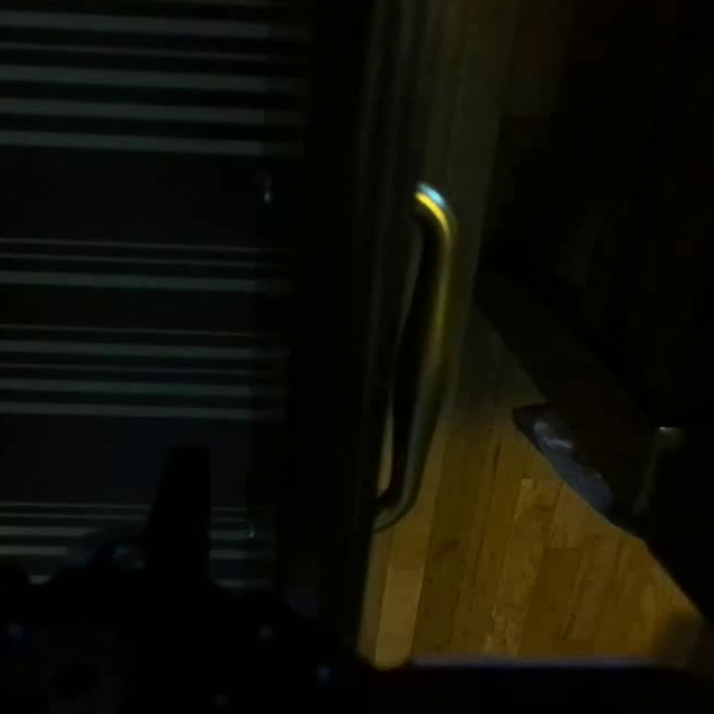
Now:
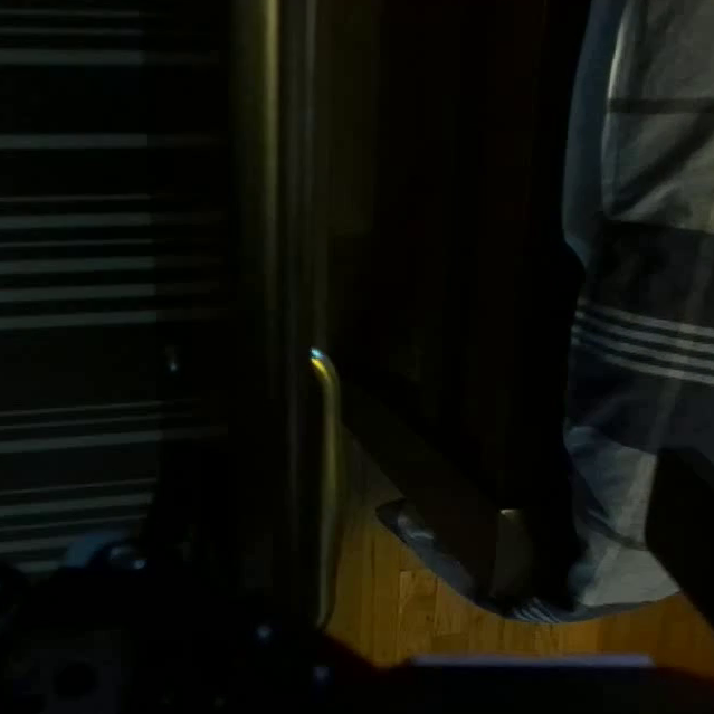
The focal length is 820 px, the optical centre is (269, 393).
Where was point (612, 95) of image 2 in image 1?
out of view
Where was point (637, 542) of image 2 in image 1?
out of view
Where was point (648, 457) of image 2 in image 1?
out of view
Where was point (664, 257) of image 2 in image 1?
out of view
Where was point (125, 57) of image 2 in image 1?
out of view
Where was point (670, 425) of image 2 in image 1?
out of view
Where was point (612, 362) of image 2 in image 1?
out of view
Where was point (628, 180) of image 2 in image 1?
out of view
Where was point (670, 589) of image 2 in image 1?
out of view
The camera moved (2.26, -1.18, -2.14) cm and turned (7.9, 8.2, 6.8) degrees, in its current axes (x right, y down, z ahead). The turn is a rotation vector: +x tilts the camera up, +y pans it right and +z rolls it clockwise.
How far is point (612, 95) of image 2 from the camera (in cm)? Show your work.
Match in image 1: out of view, so can't triangulate
Estimated depth ≈ 54.6 cm
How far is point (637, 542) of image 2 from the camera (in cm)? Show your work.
Match in image 1: out of view, so can't triangulate
Estimated depth ≈ 61.5 cm
